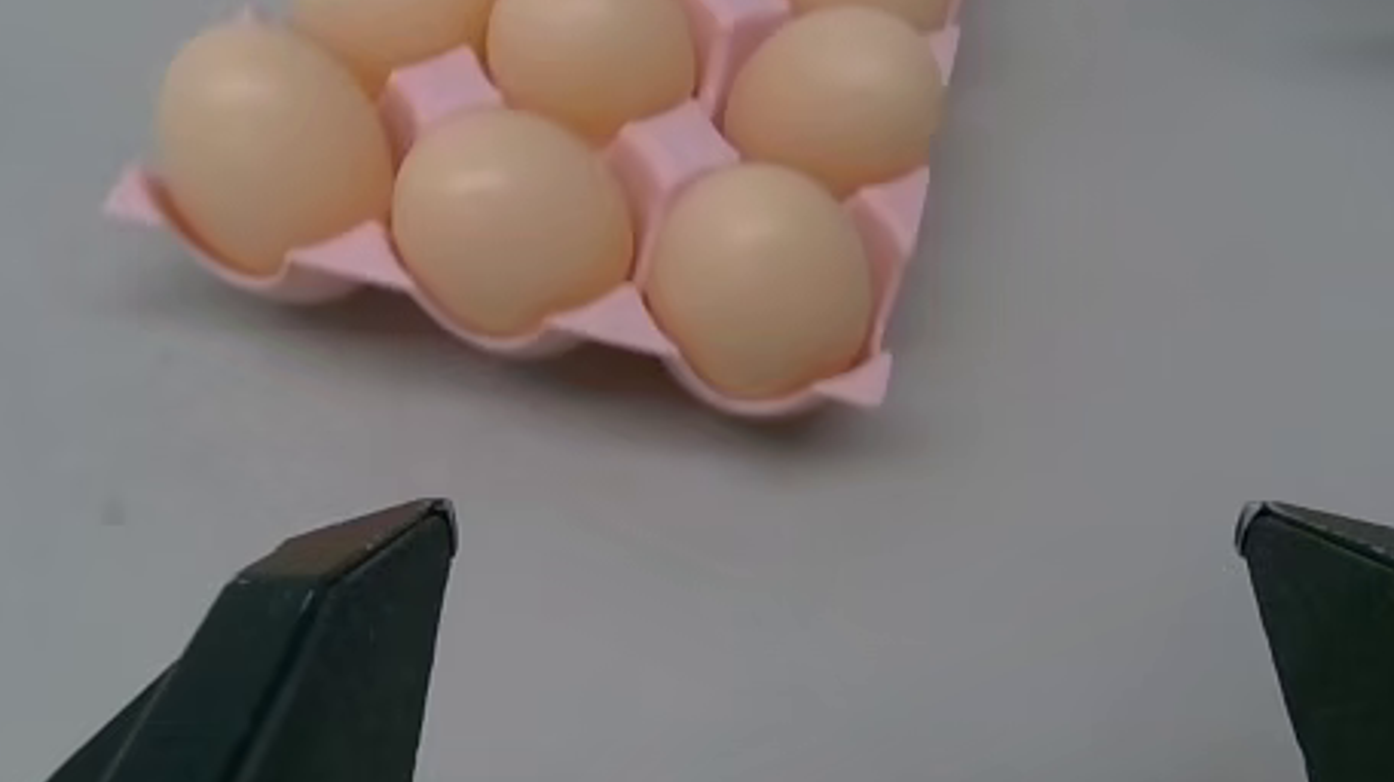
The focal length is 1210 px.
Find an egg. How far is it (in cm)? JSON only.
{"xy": [276, 163], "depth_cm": 19.8}
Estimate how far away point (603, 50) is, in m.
0.216
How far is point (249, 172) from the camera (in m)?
0.197
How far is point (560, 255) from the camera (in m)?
0.198
